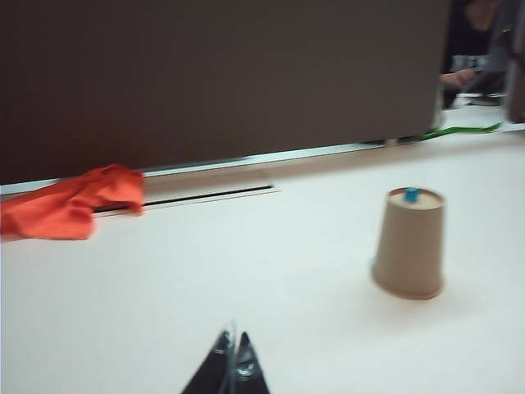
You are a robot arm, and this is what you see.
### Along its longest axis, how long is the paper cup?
10.7cm.

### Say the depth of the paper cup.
34.8cm.

